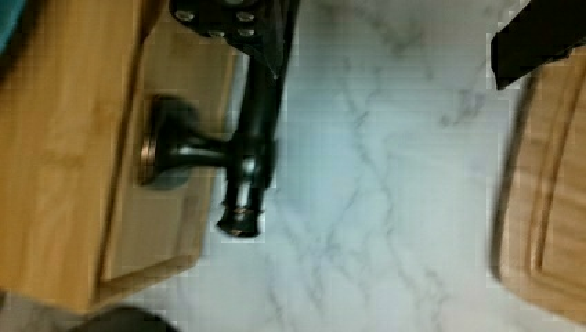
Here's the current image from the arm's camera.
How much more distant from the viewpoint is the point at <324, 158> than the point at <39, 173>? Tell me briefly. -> 4.1 inches more distance.
